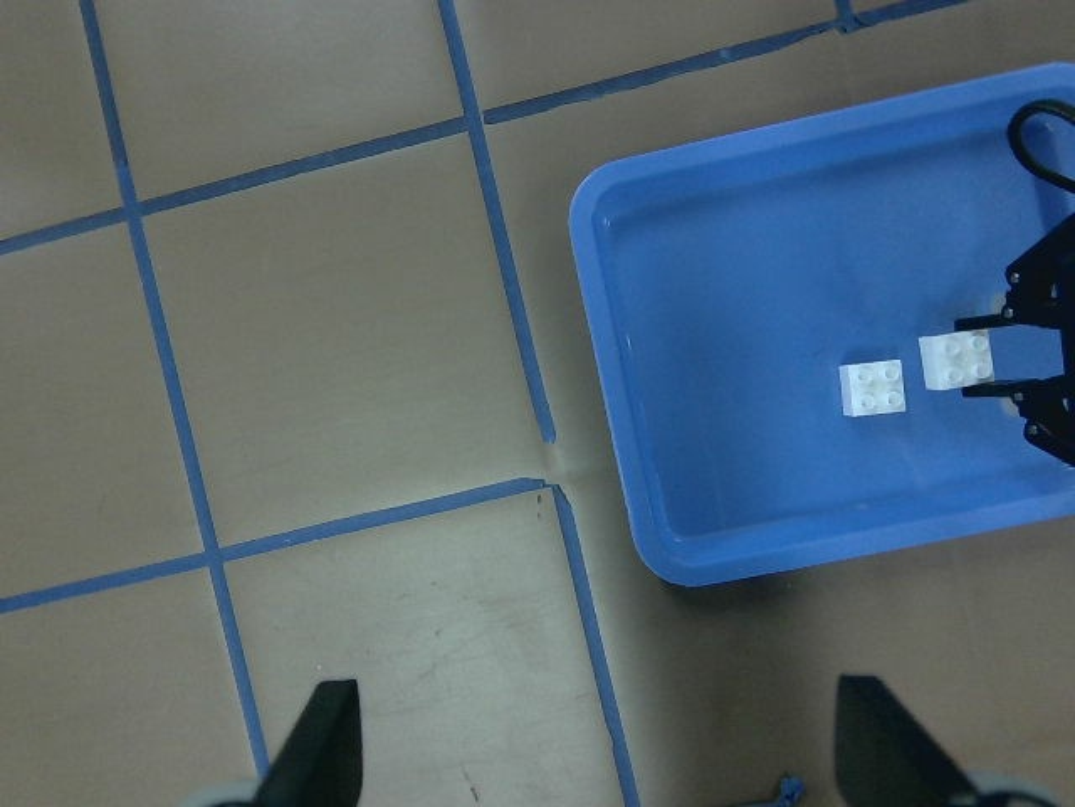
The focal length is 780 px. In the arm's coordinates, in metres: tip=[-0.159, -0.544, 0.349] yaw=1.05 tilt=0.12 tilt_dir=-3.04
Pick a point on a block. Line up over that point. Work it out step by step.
Block: at (870, 387)
Going straight down, the gripper lands at: (598, 487)
Offset right in the picture ≈ 0.169 m
Offset up in the picture ≈ 0.063 m
Picture right, in the arm's axes = (cos(yaw), sin(yaw)) = (cos(1.05), sin(1.05)) = (0.498, 0.867)
Picture up, in the arm's axes = (-sin(yaw), cos(yaw)) = (-0.867, 0.498)
Move = offset right · picture right + offset up · picture up = 0.169 · (0.498, 0.867) + 0.063 · (-0.867, 0.498) = (0.030, 0.178) m
New position = tip + move = (-0.159, -0.544) + (0.030, 0.178) = (-0.129, -0.366) m
Length of the move = √(0.030² + 0.178²) = 0.181 m
Lined up before the move (within 0.02 m)? 0.181 ≥ 0.02, so no
